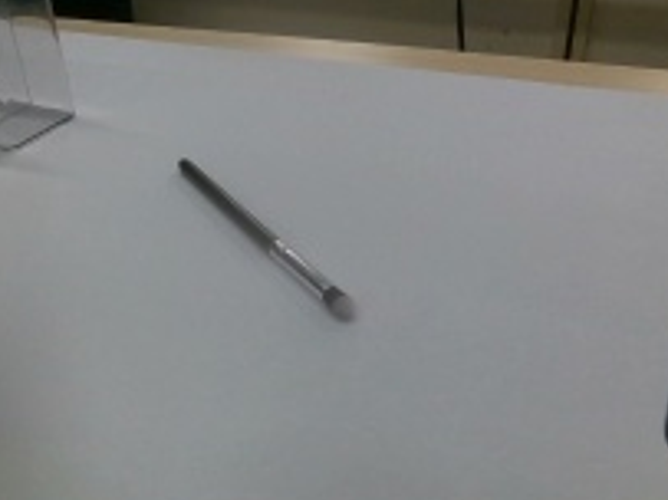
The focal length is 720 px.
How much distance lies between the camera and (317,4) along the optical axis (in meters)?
1.63

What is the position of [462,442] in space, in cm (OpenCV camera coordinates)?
(3.7, 5.7, 21.7)

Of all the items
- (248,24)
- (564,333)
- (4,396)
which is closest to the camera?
(4,396)

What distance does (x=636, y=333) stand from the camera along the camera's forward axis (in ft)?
0.84

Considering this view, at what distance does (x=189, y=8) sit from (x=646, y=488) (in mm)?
1730

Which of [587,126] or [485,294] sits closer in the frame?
[485,294]

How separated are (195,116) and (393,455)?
0.28 meters

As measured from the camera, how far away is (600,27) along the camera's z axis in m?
1.49

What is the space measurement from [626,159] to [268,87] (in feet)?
0.72

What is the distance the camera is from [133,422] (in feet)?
0.74

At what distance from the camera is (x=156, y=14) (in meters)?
1.78

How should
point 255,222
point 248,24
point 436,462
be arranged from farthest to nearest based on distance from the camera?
point 248,24, point 255,222, point 436,462

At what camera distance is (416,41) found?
5.246 feet

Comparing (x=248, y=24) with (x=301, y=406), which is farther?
(x=248, y=24)

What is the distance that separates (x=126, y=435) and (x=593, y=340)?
0.16m

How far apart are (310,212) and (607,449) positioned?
0.544 ft

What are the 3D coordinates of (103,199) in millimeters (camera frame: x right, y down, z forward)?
(-116, -26, 349)

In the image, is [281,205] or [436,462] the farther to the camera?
[281,205]

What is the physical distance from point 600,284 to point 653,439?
0.08 metres

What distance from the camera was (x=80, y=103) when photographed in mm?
456

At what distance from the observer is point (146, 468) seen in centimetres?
20.8

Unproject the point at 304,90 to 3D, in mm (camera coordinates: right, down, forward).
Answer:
(-20, -101, 457)

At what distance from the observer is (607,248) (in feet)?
0.98
